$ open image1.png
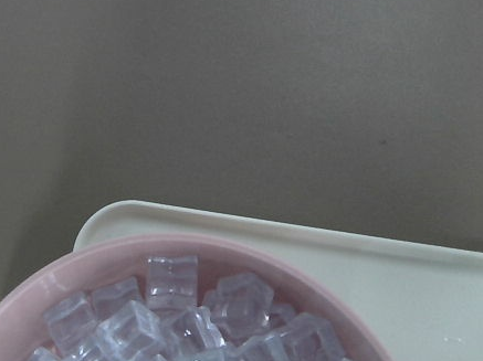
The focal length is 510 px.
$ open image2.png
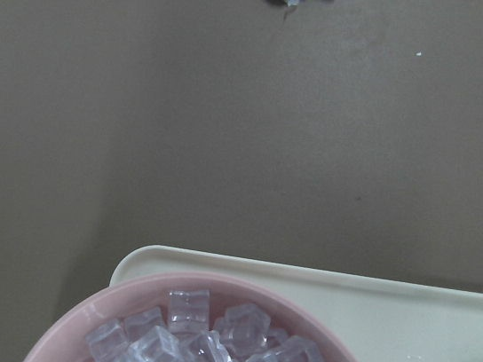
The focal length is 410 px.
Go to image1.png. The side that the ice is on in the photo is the left.
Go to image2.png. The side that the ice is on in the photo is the left.
